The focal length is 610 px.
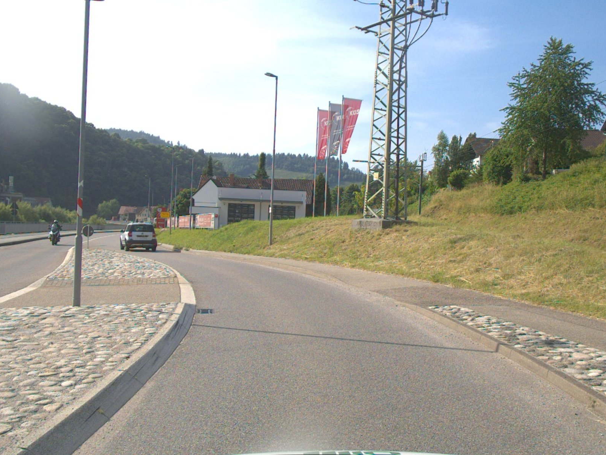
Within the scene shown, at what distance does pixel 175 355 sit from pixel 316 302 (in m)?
5.21

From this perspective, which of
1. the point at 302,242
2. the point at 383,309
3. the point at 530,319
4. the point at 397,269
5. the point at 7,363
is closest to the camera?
the point at 7,363

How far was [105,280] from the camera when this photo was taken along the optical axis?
51.0 feet

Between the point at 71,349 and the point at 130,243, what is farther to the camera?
the point at 130,243

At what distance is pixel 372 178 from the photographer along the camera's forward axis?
26.0 m

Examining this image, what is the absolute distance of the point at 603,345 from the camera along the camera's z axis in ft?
23.4

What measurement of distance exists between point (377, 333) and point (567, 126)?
57342 millimetres

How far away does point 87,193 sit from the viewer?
1022cm

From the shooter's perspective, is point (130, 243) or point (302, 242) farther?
point (130, 243)

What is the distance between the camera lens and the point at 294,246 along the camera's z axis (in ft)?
90.1

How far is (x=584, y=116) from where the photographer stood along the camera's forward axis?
6147cm

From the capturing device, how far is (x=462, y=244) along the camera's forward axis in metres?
18.1

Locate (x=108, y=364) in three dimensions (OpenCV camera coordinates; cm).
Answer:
(-182, 122, 578)

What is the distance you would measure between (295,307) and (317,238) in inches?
643

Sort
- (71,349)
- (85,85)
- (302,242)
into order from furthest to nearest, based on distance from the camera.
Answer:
(302,242) > (85,85) > (71,349)

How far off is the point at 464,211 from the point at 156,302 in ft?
218

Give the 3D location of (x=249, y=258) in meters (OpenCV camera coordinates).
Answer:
(-2.28, 1.23, 25.96)

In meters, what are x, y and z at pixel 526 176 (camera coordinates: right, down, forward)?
(24.34, -5.25, 65.95)

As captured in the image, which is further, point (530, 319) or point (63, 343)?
point (530, 319)

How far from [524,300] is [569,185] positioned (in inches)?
1670

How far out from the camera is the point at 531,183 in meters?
56.7

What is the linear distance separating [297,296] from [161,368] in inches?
267

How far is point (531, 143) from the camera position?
64.8m
